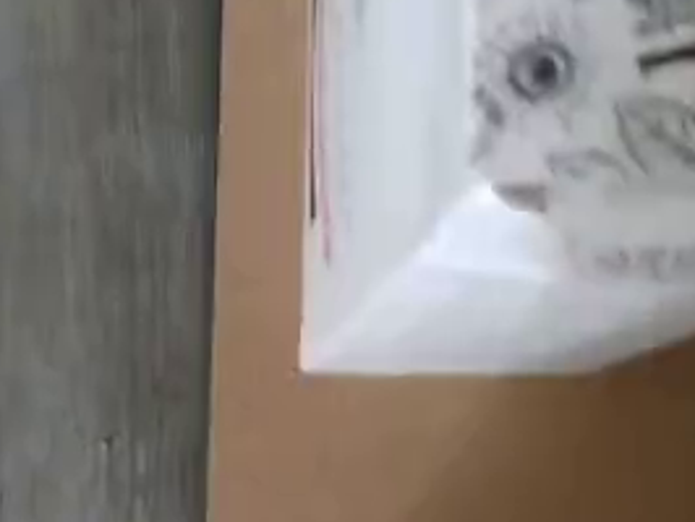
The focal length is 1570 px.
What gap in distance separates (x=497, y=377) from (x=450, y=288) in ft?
0.434

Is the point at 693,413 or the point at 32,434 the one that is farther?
the point at 32,434

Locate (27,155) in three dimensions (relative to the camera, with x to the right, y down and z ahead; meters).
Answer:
(-0.084, -0.028, 0.417)

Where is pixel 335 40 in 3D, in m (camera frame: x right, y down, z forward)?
(-0.002, -0.038, 0.277)

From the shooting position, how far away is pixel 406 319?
26.1cm

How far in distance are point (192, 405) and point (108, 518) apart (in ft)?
0.121

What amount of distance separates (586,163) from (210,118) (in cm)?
26.7

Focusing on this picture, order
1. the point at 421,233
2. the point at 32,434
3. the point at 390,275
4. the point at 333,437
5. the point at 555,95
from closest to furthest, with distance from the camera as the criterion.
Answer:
1. the point at 555,95
2. the point at 421,233
3. the point at 390,275
4. the point at 333,437
5. the point at 32,434

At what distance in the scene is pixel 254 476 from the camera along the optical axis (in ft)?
1.120

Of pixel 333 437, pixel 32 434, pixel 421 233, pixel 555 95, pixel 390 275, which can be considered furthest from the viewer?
pixel 32 434

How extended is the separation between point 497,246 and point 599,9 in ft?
0.107

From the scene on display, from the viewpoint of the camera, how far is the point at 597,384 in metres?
0.353

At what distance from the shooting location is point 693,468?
1.154 ft

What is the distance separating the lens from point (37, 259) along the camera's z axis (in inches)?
16.22

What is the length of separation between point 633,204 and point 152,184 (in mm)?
264

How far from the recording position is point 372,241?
0.241m

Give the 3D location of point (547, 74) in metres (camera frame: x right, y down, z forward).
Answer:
(0.021, -0.019, 0.170)

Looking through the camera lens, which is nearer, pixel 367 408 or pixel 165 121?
pixel 367 408

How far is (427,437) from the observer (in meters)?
0.347

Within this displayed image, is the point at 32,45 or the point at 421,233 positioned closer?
the point at 421,233

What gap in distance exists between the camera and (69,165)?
418mm

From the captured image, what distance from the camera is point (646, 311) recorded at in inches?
9.37

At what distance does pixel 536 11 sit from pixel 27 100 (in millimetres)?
269
